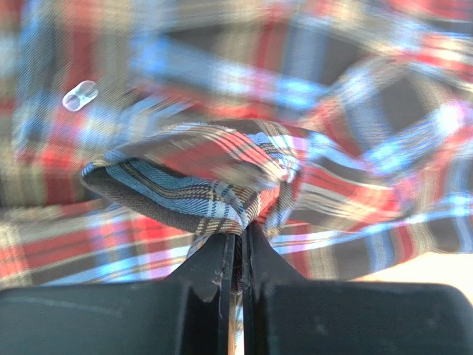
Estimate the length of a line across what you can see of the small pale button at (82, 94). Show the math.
True span ≈ 2.4 cm
Edges: (65, 108), (96, 84)
Span in pixels = √((96 − 65)² + (108 − 84)²) = 39 px
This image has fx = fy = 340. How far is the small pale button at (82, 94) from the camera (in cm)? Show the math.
Depth = focal length × true span / span in pixels = 340 × 2.4 / 39 = 20.9 cm
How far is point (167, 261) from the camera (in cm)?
25.8
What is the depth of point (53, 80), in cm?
20.0
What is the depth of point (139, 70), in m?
0.220
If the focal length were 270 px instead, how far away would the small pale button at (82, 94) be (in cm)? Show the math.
Depth = focal length × true span / span in pixels = 270 × 2.4 / 39 = 16.6 cm
